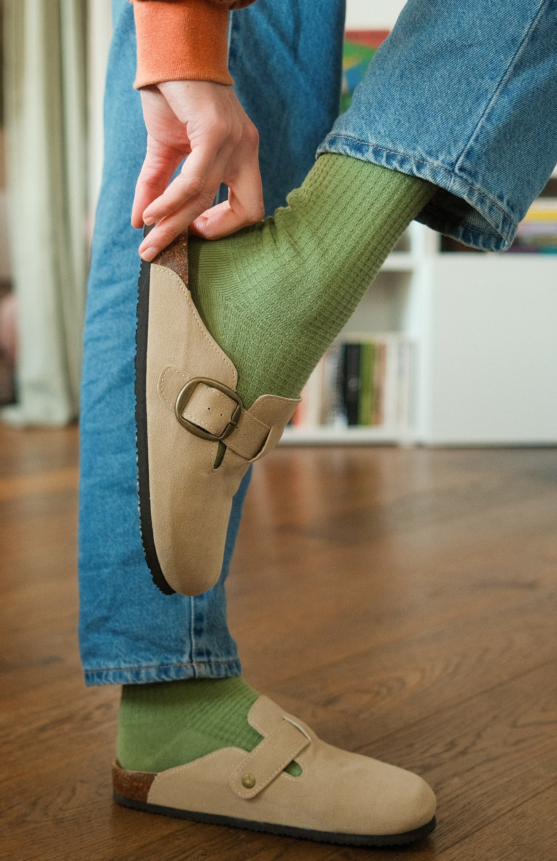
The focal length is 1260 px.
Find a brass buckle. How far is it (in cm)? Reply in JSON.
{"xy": [194, 427], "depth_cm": 88.7}
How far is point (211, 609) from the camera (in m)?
0.983
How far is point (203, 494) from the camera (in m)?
0.904
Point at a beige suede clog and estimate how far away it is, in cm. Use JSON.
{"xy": [189, 430], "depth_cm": 88.7}
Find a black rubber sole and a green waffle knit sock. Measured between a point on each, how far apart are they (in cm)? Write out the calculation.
Black rubber sole: pixel (143, 430), depth ≈ 90.0 cm
Green waffle knit sock: pixel (301, 270), depth ≈ 88.6 cm
Offset in the image plane ≈ 15.9 cm
Depth offset = 90.0 − 88.6 = 1.4 cm
Total distance = √(offset in the image plane² + depth offset²) = √(15.9² + 1.4²) = 16.0 cm
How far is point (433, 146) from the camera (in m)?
0.843
